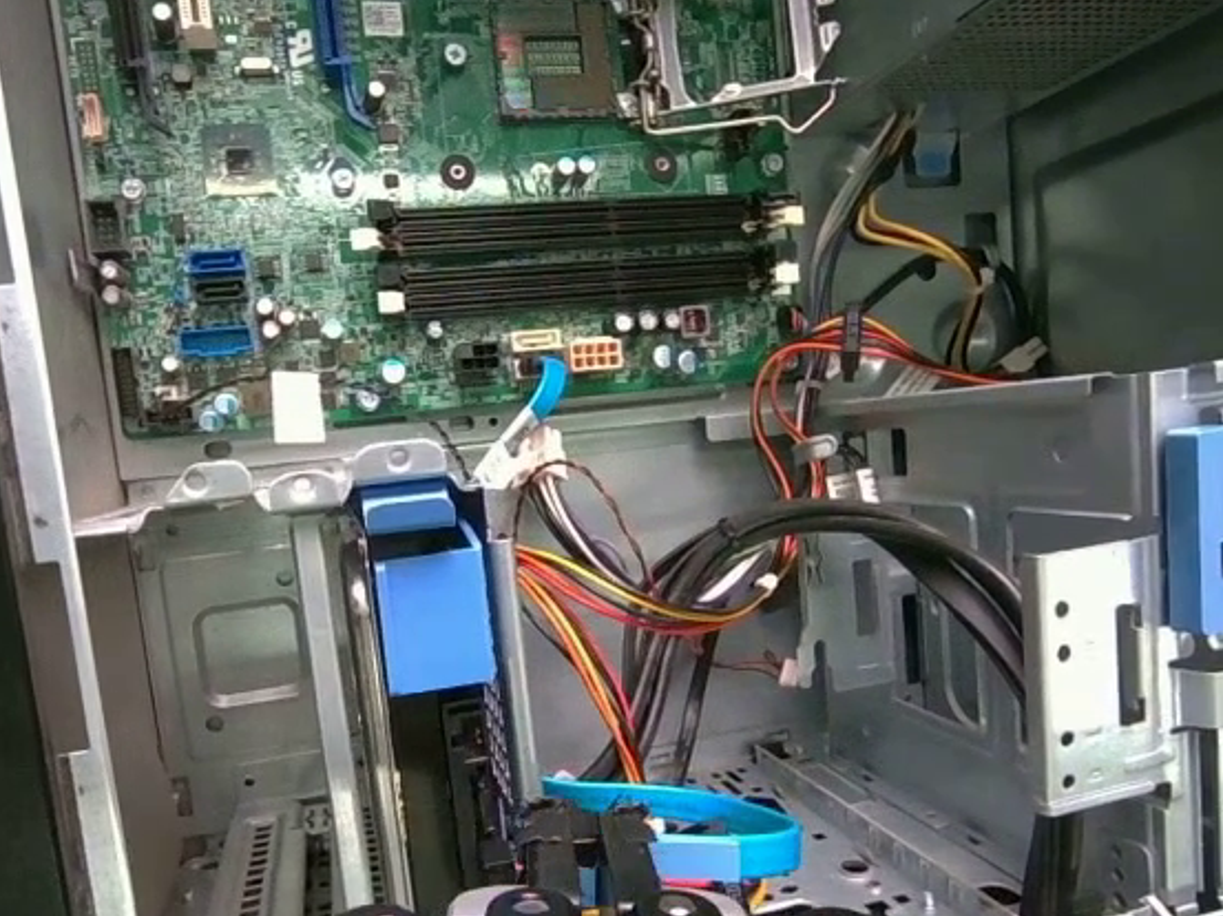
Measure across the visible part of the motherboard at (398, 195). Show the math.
Real size ≈ 24.5 cm
Edges: (85, 211), (785, 176)
Size in the image = √((785 - 85)² + (211 - 176)²) = 701 px
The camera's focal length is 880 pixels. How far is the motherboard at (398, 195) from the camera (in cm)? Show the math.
Depth = focal length × real size / size in the image = 880 × 24.5 / 701 = 30.8 cm
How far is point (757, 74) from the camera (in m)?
0.324
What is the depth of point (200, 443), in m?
0.297
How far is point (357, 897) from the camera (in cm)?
17.4
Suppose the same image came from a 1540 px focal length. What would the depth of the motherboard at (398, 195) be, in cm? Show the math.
Depth = focal length × real size / size in the image = 1540 × 24.5 / 701 = 53.8 cm
